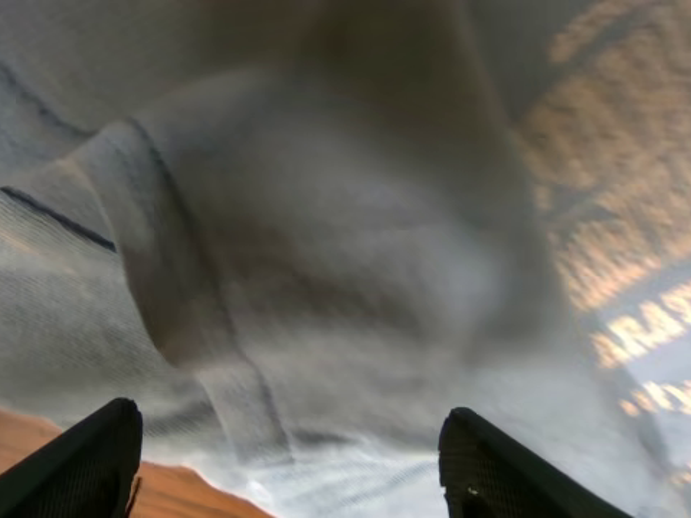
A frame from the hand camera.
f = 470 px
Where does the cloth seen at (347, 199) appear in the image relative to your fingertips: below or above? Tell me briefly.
The cloth seen at (347, 199) appears above the fingertips in the image.
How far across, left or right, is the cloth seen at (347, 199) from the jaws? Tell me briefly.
Approximately 1.1 centimetres to the right.
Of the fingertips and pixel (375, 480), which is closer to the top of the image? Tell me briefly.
The fingertips are nearer the top of the image than pixel (375, 480).
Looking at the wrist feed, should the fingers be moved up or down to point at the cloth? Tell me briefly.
Should be up.
